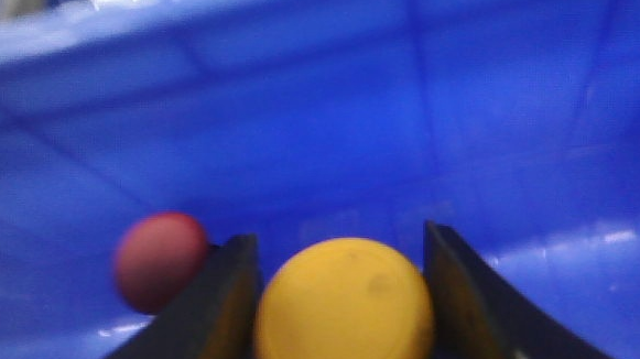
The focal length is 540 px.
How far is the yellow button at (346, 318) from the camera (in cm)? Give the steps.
Real span ≈ 3.1 cm
Edges: (257, 318), (433, 318)
Apparent span = 433 - 257 = 176 px
Depth = focal length · real span / apparent span = 540 · 3.1 / 176 = 9.5 cm
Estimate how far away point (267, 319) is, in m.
0.09
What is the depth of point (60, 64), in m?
0.17
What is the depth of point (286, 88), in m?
0.20
